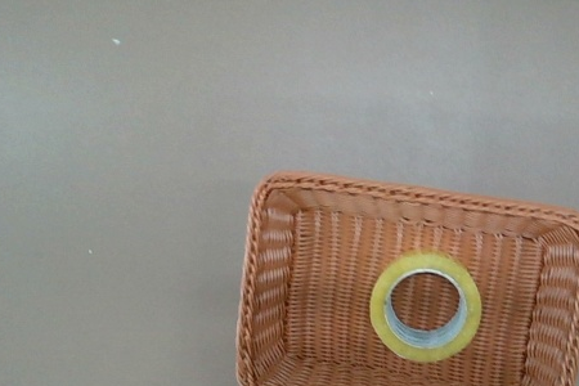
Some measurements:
Between the tape and the brown basket located at (326, 233), the tinier object in reality is the tape.
The brown basket located at (326, 233), as compared with the tape, is found further to the left in the image.
Toward the brown basket located at (326, 233), the tape must move in the image in this vertical direction: up.
